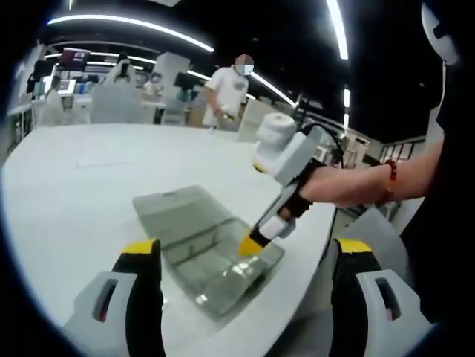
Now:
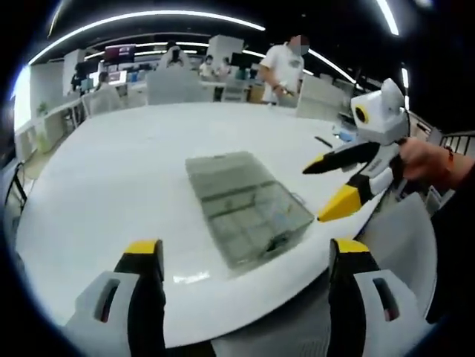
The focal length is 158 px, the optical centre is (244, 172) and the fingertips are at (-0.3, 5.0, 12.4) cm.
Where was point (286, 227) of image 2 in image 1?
[262, 265]
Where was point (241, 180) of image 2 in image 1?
[198, 219]
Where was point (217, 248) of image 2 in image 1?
[191, 299]
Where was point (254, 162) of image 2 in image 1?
[209, 198]
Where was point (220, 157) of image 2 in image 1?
[170, 194]
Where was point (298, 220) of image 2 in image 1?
[269, 257]
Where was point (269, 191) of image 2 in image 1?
[229, 229]
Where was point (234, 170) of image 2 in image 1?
[190, 209]
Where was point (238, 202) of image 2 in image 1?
[200, 245]
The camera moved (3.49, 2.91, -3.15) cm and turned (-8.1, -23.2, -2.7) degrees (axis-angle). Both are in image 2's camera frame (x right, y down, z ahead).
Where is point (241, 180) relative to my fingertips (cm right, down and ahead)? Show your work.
In image 1: (198, 219)
Lens distortion: too large to triangulate
Depth by eye ≈ 32.9 cm
Right of the camera ≈ -0.6 cm
Down from the camera ≈ 1.5 cm
Offset = (right, down, depth) − fingertips = (-0.6, 1.5, 32.9) − (-0.3, 5.0, 12.4) = (-0.3, -3.5, 20.5) cm
Would closing now pinch that exact spot? no
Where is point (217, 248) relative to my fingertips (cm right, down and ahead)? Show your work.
In image 1: (191, 299)
Lens distortion: too large to triangulate
Depth by eye ≈ 22.5 cm
Right of the camera ≈ -4.3 cm
Down from the camera ≈ 11.7 cm
Offset = (right, down, depth) − fingertips = (-4.3, 11.7, 22.5) − (-0.3, 5.0, 12.4) = (-4.0, 6.7, 10.1) cm
Would closing now pinch that exact spot? no
